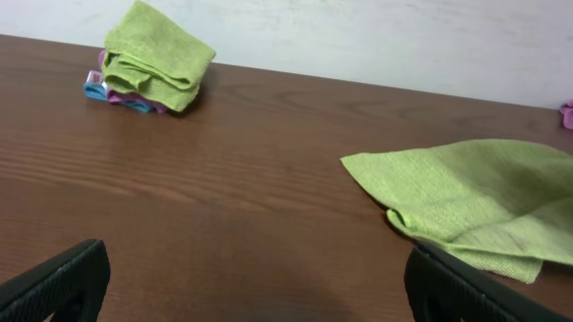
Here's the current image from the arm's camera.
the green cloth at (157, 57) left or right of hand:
left
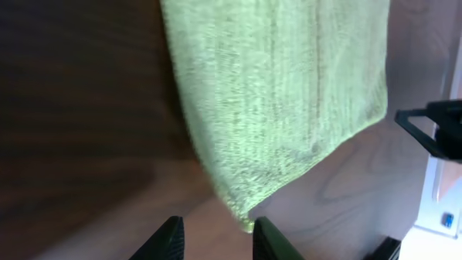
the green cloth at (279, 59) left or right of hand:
right
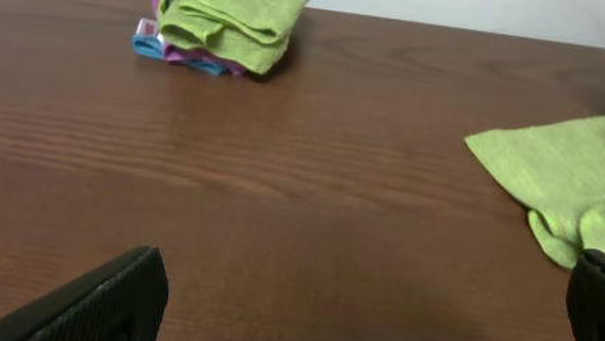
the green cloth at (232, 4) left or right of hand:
left
